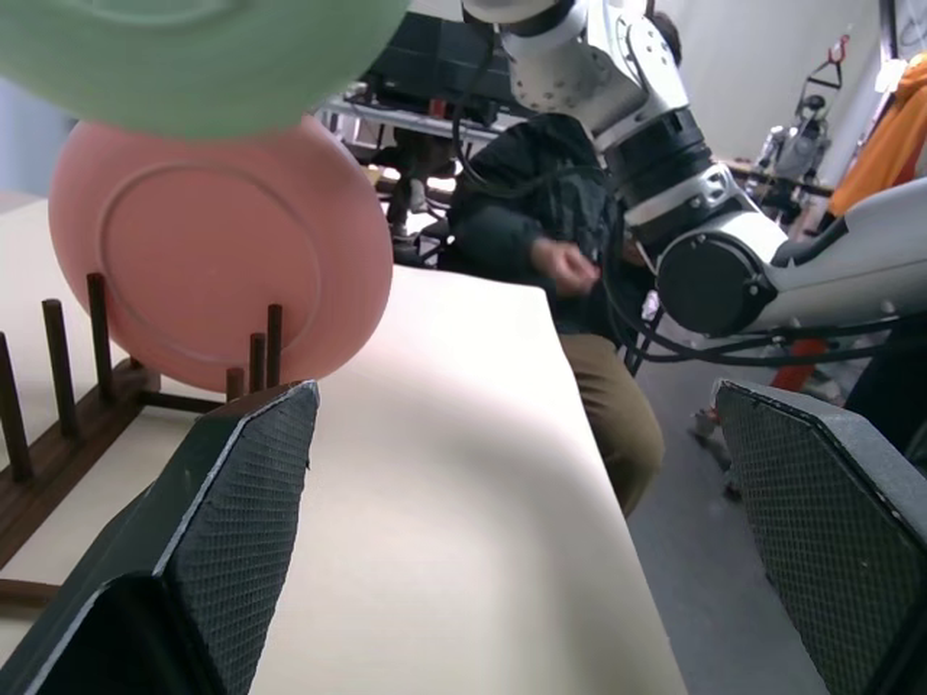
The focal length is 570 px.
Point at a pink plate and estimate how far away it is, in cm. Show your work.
Location: (200, 232)
Edge pixels: (58, 259), (389, 250)
Apparent size = √((389 - 58)² + (259 - 250)²) = 331 px
Real size ≈ 19.4 cm
Distance = focal length × real size / apparent size = 570 × 19.4 / 331 = 33.4 cm
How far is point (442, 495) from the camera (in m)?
0.35
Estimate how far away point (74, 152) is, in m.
0.30
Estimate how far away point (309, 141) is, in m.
0.29
